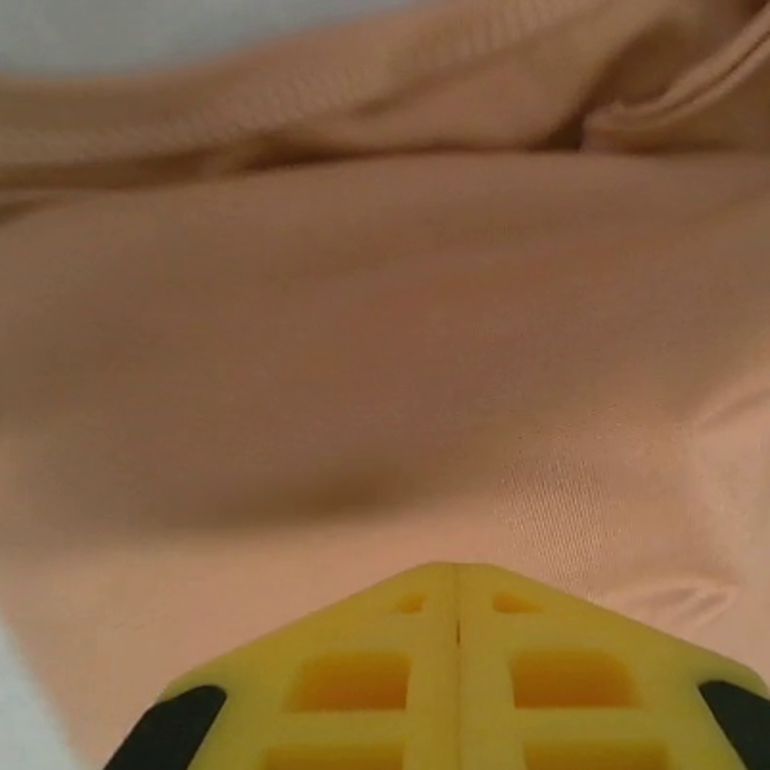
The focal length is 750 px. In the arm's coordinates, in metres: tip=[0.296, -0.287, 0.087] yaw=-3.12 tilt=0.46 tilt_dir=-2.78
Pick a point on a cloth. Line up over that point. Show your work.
Cloth: pixel (426, 336)
Where the gripper would land: (344, 450)
Gap right in the picture ≈ 0.017 m
Gap up in the picture ≈ 0.018 m
Picture right, in the arm's axes = (cos(yaw), sin(yaw)) = (cos(-3.12), sin(-3.12)) = (-1.000, -0.022)
Picture up, in the arm's axes = (-sin(yaw), cos(yaw)) = (0.022, -1.000)
Move = gap right × picture right + gap up × picture up = 0.017 × (-1.000, -0.022) + 0.018 × (0.022, -1.000) = (-0.017, -0.018) m
Target = tip + move = (0.296, -0.287) + (-0.017, -0.018) = (0.279, -0.305) m
Length of the move = √((-0.017)² + (-0.018)²) = 0.025 m
Lined up already (within 0.02 m)? 0.025 ≥ 0.02, so no
